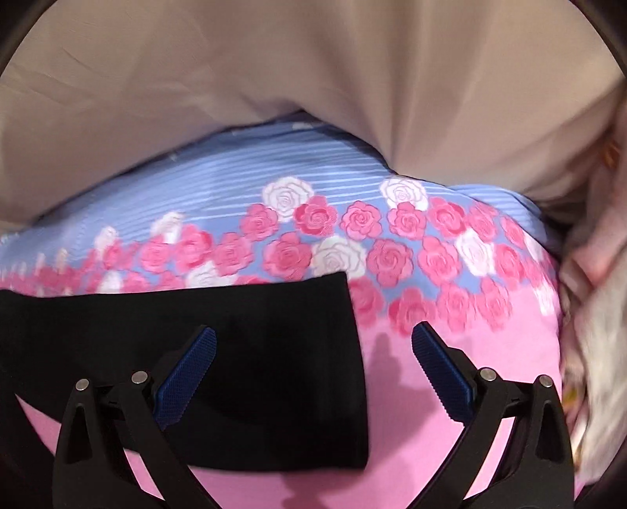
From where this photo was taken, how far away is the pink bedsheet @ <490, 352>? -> In camera coordinates, the pink bedsheet @ <490, 352> has a depth of 119 mm.
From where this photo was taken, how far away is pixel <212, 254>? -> In camera coordinates, pixel <212, 254> has a depth of 161 mm.
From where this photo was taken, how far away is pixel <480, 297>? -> In camera coordinates, pixel <480, 297> has a depth of 136 mm.
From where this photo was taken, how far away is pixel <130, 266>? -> In camera coordinates, pixel <130, 266> has a depth of 160 mm.
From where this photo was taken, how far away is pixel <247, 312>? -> In camera coordinates, pixel <247, 312> has a depth of 140 mm.
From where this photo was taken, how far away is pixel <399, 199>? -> In camera coordinates, pixel <399, 199> has a depth of 170 mm.
